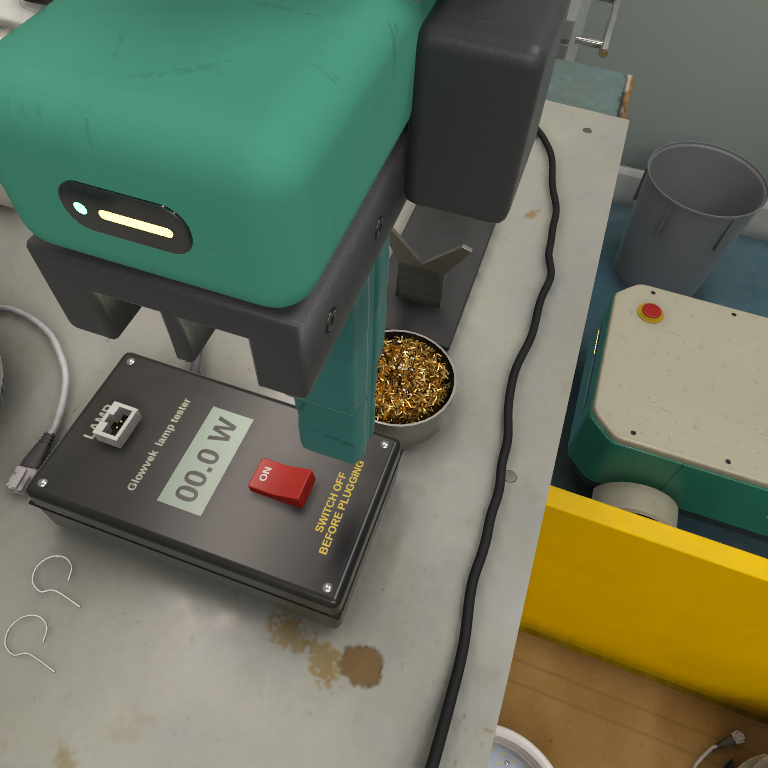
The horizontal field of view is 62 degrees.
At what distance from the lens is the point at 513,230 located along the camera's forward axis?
1.530ft

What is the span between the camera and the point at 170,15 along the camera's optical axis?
0.086 m

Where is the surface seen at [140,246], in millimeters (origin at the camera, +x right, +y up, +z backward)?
(-34, 19, -88)

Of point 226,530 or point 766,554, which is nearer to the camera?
point 226,530

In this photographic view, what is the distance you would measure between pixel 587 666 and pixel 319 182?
82.2 centimetres

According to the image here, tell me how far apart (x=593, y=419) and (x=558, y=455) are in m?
0.212

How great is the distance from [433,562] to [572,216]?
0.946 ft

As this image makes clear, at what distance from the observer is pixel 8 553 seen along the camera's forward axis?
12.46 inches

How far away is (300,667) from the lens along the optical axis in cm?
29.3

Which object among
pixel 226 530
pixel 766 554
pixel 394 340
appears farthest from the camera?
pixel 766 554

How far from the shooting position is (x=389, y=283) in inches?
16.70

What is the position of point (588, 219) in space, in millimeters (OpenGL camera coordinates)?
(152, 122, -477)

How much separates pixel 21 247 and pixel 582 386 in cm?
97.5

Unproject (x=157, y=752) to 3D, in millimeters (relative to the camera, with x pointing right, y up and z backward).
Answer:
(-96, -156, -271)

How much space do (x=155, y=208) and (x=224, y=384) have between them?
255 mm

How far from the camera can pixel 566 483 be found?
3.907 feet

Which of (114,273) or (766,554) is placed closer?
(114,273)

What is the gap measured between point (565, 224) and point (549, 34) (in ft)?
1.275

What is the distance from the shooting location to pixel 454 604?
1.023 ft

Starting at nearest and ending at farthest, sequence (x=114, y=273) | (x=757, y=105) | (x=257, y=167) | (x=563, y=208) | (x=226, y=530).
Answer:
(x=257, y=167) < (x=114, y=273) < (x=226, y=530) < (x=563, y=208) < (x=757, y=105)

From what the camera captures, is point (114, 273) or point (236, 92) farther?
point (114, 273)

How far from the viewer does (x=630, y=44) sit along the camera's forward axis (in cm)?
136.6

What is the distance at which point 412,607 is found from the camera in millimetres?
310
